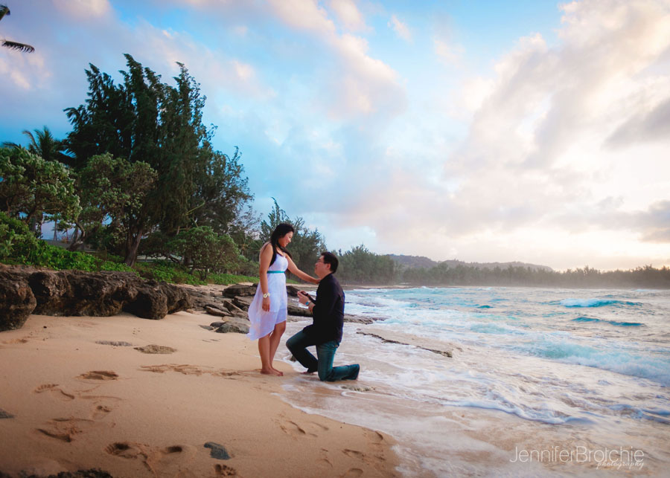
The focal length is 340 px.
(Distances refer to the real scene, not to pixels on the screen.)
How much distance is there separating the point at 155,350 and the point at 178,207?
18.9 metres

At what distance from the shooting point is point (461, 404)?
3.69 metres

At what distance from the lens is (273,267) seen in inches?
166

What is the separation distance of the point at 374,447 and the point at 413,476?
37 centimetres

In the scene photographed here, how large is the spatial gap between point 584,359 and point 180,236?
22.3 m

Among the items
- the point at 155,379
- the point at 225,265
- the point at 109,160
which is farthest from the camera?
the point at 225,265

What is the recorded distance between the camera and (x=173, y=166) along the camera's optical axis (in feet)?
63.4

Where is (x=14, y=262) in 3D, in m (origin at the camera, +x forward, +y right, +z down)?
(9.48, -8.98, 0.67)

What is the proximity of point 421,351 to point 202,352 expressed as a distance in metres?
4.25

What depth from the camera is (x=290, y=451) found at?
2.10 m

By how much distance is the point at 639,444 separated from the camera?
118 inches

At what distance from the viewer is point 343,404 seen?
3.28 meters

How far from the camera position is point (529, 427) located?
315cm

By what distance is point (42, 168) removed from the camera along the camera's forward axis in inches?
378

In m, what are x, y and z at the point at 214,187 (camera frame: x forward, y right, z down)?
(27.80, -9.88, -4.22)

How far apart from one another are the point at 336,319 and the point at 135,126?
2094 cm

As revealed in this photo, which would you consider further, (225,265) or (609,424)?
(225,265)

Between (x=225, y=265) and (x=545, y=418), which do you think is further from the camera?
(x=225, y=265)

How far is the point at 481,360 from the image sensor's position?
256 inches

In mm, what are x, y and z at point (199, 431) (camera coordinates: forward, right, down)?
(2156, -861, 1229)

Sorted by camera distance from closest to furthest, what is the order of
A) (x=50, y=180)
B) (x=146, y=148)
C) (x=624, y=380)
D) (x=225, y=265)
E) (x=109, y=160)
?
(x=624, y=380) → (x=50, y=180) → (x=109, y=160) → (x=146, y=148) → (x=225, y=265)

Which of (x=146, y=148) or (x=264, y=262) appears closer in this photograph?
(x=264, y=262)

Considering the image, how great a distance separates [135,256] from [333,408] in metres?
21.9
